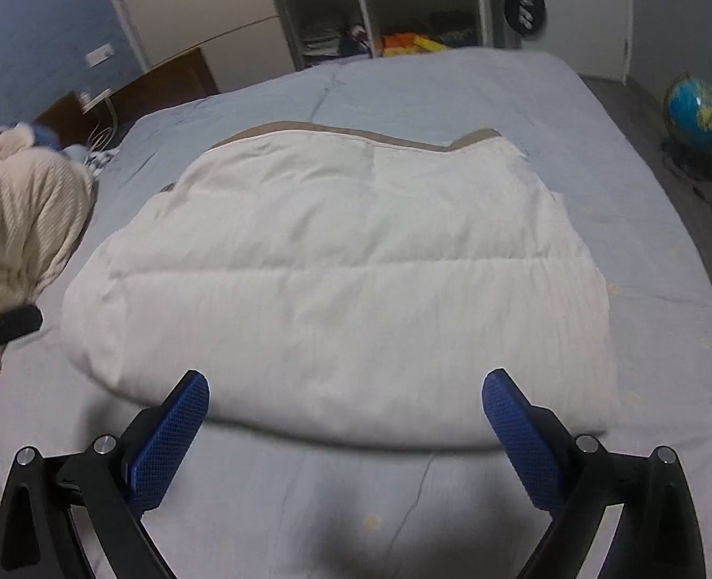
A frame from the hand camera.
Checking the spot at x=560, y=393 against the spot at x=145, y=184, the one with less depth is the spot at x=560, y=393.
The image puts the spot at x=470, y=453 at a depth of 21.3 centimeters.
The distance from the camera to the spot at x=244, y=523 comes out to 20.5 centimeters.
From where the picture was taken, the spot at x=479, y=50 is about 69.7 centimeters away.
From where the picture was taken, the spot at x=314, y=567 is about 17.9 centimeters away.
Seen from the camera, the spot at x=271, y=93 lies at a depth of 79.0 centimeters.
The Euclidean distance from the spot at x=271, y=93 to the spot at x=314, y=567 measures 98.7 centimeters.
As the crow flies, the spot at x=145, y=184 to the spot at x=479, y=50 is 94.2 centimeters.
